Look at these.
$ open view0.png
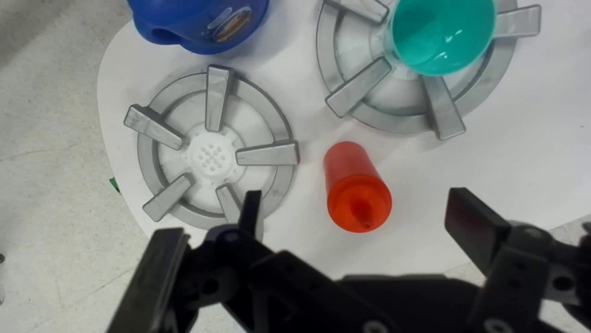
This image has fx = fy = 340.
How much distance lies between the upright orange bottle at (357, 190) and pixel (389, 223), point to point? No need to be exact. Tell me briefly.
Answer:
116 mm or so.
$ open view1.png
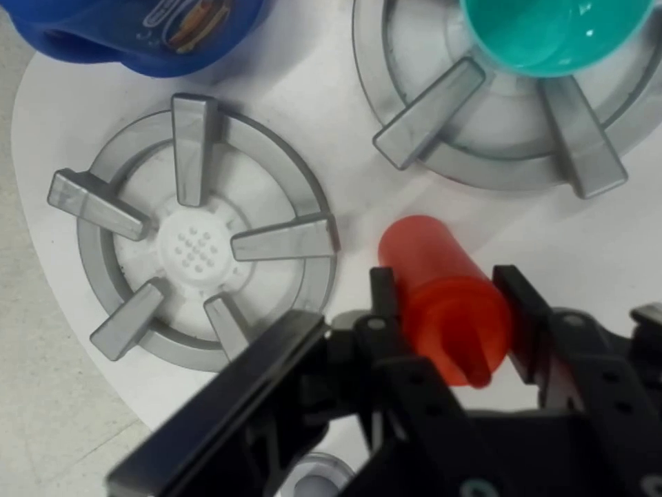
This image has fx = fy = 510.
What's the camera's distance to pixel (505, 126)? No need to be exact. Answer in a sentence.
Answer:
It's about 211 mm away.
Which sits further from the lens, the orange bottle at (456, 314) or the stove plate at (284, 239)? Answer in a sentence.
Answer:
I think the stove plate.
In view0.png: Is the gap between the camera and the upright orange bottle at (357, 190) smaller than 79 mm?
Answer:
no
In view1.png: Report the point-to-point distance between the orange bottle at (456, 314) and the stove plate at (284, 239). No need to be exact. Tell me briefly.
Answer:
About 105 mm, straight-line.
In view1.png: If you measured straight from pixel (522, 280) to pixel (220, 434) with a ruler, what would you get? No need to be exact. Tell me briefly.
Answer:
Looks like 106 mm.
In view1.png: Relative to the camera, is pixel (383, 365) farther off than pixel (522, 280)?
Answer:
no
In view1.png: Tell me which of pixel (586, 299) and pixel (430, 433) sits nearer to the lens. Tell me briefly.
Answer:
Looks like pixel (430, 433).
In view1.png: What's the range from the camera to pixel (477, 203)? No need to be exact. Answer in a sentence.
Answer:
It's 225 mm away.
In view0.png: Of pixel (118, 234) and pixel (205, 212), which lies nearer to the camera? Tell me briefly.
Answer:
Pixel (205, 212), I think.
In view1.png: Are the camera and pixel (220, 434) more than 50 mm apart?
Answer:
yes
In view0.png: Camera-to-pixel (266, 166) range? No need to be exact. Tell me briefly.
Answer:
Roughly 279 mm.
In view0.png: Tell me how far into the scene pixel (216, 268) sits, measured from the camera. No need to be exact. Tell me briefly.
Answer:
Maybe 104 mm.
